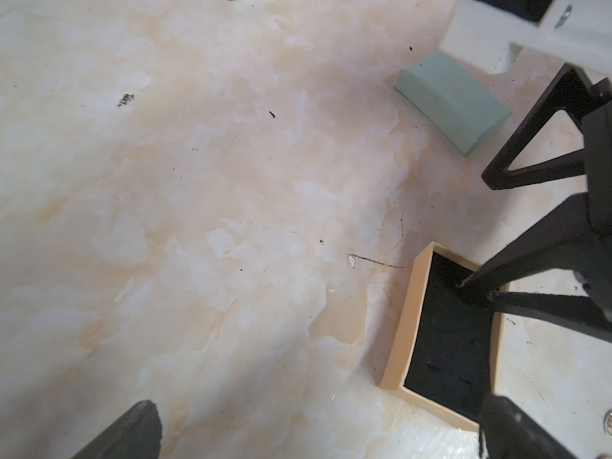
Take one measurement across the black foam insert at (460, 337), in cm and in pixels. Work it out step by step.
Real size ≈ 3.8 cm
Opposite edges: (418, 328), (489, 344)
Size in pixels = sqrt((489 - 418)^2 + (344 - 328)^2) = 73 px
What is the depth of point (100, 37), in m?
0.244
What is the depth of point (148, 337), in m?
0.167
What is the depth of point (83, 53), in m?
0.235
